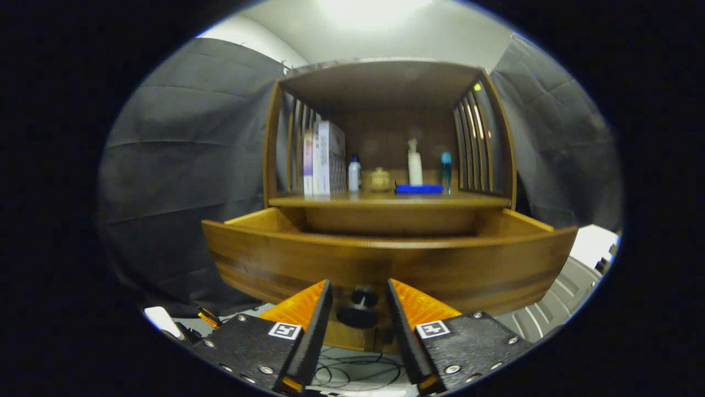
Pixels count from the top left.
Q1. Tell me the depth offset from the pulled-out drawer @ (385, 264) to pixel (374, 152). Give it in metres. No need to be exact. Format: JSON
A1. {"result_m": 0.49}

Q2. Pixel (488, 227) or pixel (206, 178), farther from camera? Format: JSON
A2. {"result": "pixel (206, 178)"}

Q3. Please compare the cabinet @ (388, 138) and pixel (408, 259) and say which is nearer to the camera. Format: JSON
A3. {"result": "pixel (408, 259)"}

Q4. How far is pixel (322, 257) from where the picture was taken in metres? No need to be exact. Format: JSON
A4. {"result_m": 0.17}

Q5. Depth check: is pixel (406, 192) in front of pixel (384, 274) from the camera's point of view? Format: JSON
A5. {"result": false}

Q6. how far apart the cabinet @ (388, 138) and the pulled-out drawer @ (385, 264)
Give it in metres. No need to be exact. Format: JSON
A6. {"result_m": 0.60}

